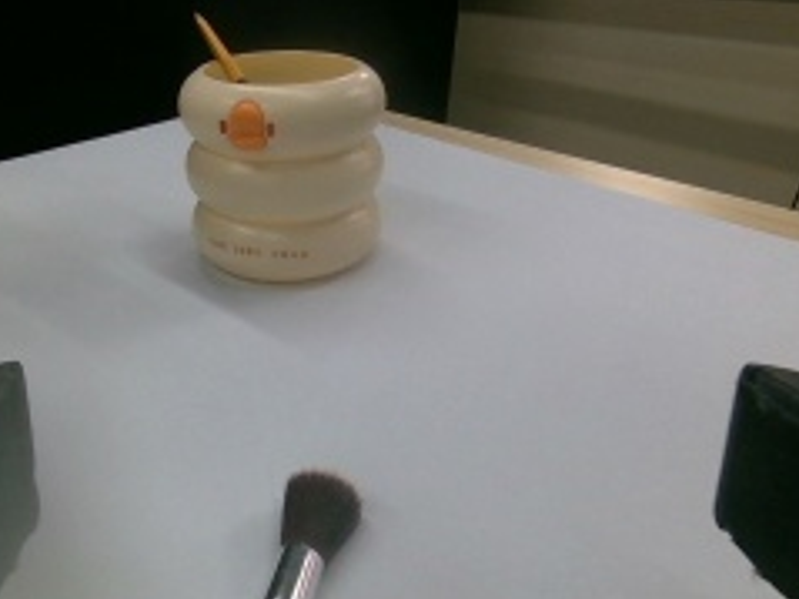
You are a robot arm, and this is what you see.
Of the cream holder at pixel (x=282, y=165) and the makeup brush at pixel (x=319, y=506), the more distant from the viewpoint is the cream holder.
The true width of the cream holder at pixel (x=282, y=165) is 10 cm.
